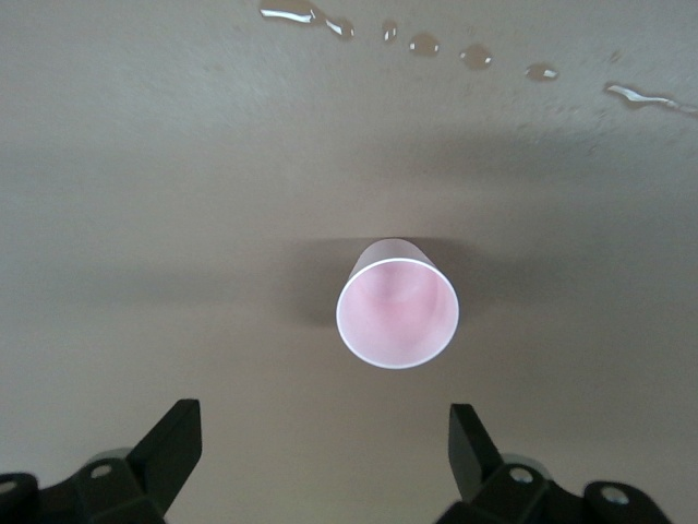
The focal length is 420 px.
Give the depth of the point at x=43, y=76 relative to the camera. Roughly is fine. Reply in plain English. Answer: The depth is 30 cm.
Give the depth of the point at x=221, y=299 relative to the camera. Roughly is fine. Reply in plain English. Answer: The depth is 36 cm.
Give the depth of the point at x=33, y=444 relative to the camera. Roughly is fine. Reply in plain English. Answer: The depth is 42 cm.
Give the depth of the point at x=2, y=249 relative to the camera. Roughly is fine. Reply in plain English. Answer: The depth is 35 cm.
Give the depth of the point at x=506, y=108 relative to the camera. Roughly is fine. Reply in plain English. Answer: The depth is 30 cm.
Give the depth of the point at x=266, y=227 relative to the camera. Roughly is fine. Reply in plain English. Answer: The depth is 34 cm.
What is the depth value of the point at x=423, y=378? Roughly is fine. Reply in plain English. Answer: It's roughly 38 cm from the lens.
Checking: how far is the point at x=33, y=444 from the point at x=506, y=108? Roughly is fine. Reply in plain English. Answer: Best guess: 53 cm.
